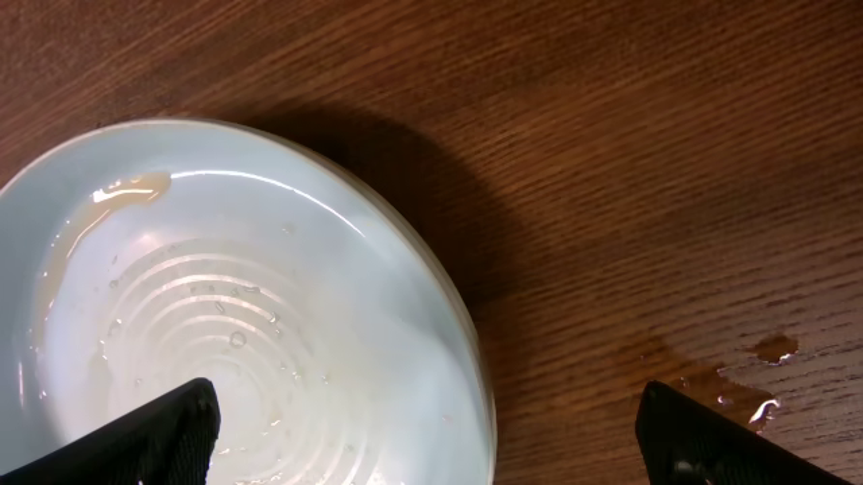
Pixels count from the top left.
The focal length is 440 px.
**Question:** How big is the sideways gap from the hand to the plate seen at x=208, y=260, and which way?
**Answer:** 7.5 centimeters to the left

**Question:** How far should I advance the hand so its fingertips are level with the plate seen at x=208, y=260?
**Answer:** 6.0 centimeters

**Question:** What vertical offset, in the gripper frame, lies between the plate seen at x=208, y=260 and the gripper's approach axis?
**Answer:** 0.3 centimeters up

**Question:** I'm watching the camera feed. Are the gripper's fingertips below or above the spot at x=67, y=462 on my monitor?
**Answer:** above

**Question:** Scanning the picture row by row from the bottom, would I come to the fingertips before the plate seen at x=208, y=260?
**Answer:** yes

